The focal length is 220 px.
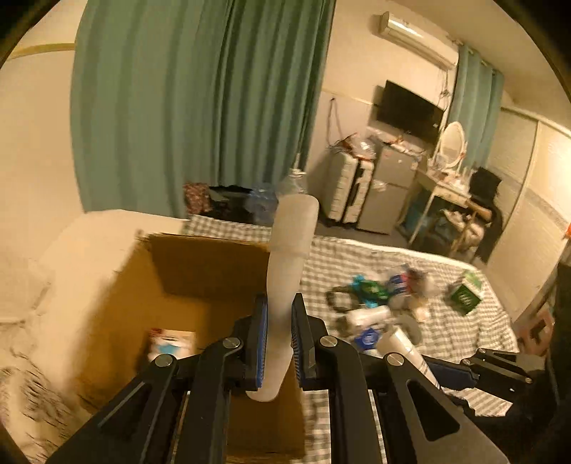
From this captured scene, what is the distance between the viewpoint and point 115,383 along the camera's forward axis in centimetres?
17.9

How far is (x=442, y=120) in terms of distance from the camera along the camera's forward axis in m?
1.447

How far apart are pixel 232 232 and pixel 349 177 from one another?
134.9 cm

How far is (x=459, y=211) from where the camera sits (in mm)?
1560

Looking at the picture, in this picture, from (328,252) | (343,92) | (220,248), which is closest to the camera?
(220,248)

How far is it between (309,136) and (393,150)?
0.750m

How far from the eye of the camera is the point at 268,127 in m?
1.808

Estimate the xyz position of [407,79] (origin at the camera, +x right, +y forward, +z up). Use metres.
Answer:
(1.207, 1.336, 1.523)

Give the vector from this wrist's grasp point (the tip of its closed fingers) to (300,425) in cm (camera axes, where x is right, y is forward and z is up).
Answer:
(2.2, 2.1, -13.4)

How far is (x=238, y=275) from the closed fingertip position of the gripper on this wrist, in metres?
0.218

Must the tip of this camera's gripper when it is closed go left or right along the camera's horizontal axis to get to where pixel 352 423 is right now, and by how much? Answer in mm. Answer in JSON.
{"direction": "right", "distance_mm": 20}

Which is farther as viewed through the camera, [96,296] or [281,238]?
[96,296]

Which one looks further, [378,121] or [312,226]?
[378,121]

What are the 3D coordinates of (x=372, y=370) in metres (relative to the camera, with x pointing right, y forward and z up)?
(0.035, 0.065, -0.047)

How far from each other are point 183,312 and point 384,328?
0.392m

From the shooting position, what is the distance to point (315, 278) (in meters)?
0.467

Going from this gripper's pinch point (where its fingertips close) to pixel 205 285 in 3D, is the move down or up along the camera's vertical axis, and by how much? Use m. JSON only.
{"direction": "down", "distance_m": 0.035}

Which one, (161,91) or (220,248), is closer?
(220,248)

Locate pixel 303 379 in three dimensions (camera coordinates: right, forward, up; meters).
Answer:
(0.009, 0.063, -0.045)

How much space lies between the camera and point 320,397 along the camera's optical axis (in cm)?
27.5

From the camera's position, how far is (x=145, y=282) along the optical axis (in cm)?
29.3

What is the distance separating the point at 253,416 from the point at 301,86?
2.106 meters

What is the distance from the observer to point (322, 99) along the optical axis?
1.593 metres

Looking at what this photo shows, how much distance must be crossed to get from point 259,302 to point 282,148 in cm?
202.3

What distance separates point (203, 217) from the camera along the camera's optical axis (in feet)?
1.780

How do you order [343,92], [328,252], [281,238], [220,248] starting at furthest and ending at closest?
[343,92] → [328,252] → [220,248] → [281,238]

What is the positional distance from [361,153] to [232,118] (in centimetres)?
117.1
